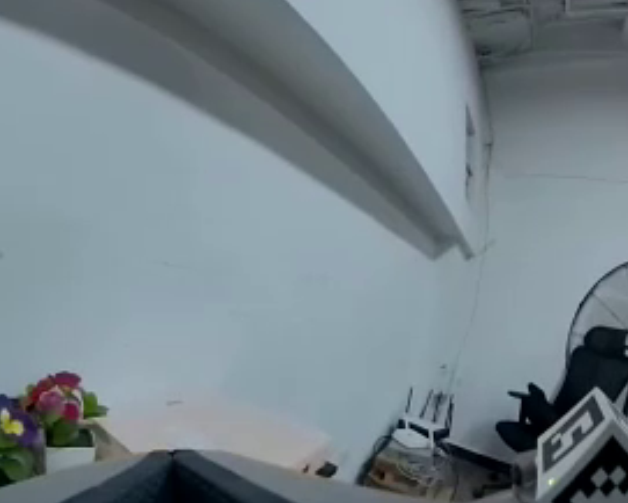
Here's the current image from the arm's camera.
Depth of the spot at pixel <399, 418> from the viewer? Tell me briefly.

201.8 cm.

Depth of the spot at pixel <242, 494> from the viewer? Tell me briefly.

7.5 cm.

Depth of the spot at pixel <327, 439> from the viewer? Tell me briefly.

56.4 cm.

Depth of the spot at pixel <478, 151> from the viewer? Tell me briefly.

253.1 cm.

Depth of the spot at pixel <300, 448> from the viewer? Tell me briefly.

50.6 cm.

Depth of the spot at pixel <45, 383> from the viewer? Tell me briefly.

29.8 cm.

